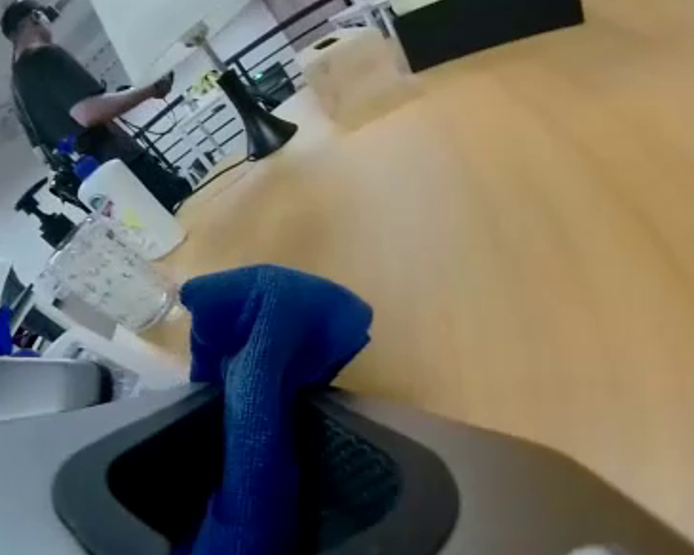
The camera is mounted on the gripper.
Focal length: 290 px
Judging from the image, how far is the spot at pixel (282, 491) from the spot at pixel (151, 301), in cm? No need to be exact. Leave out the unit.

22

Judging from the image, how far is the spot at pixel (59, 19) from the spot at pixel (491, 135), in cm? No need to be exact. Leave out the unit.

430

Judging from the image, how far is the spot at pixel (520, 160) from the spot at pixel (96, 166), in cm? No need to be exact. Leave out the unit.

42

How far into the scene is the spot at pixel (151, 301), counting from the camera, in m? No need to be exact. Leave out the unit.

0.23

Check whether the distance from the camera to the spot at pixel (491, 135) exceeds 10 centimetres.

yes

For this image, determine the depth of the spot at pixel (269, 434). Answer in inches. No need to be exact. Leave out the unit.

3

